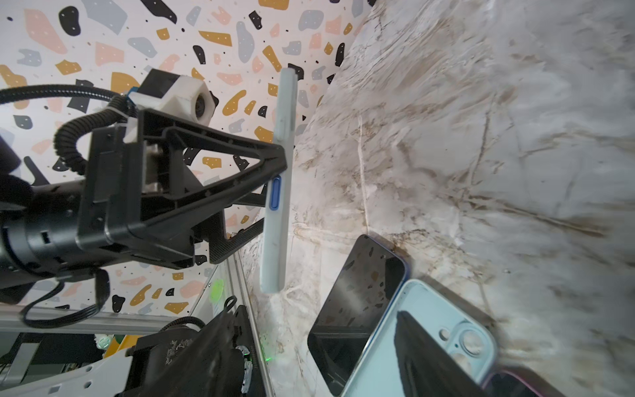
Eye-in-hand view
Which is closer to the camera if you compare the spot at pixel (x=208, y=162) and the spot at pixel (x=392, y=83)?

spot at pixel (x=392, y=83)

Which is closer to the camera if you compare the spot at pixel (x=490, y=377) and the spot at pixel (x=251, y=46)?

spot at pixel (x=490, y=377)

Which is closer to the camera if you compare the spot at pixel (x=239, y=128) and the spot at pixel (x=199, y=23)?

spot at pixel (x=199, y=23)

How far is the spot at pixel (x=284, y=244) from where the picture was taken? Give it in centimetres. A rough figure will do. Number only.

13

